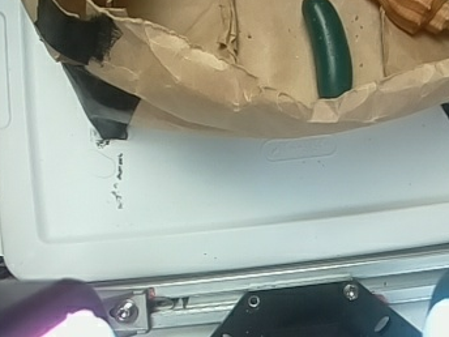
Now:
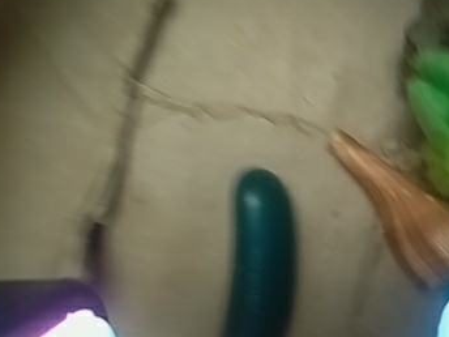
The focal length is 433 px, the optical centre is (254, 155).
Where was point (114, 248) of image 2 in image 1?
[241, 66]
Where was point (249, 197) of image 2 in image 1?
[314, 4]
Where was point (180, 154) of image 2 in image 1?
[264, 6]
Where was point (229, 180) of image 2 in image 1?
[294, 13]
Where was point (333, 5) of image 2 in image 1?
out of view
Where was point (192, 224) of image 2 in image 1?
[281, 41]
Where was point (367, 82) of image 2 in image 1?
out of view
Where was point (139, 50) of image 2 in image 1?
out of view
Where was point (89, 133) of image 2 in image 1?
[211, 7]
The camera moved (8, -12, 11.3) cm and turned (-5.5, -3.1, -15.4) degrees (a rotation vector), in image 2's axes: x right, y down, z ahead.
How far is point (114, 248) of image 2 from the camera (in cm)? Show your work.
Match in image 1: (241, 66)
Lens distortion: small
Without the rotation = (241, 66) rotated by (5.5, 3.1, 15.4) degrees = (295, 25)
Disparity in y = 25 − 248 = -223 px
Pixels from centre = 25 − 155 = -130 px
Depth = (focal length × move down − pixels from centre × move ahead) / disparity = (433 × (-12) − (-130) × 11.3) / (-223) = (-5196 − (-1469)) / (-223) = -3727 / (-223) = 16.7 cm
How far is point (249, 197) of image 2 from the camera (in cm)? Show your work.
Match in image 1: (314, 4)
Lens distortion: small
Without the rotation = (314, 4) rotated by (5.5, 3.1, 15.4) degrees = (386, -20)
Disparity in y = -20 − 197 = -217 px
Pixels from centre = -20 − 155 = -175 px
Depth = (focal length × move down − pixels from centre × move ahead) / disparity = (433 × (-12) − (-175) × 11.3) / (-217) = (-5196 − (-1977.5)) / (-217) = -3218.5 / (-217) = 14.8 cm
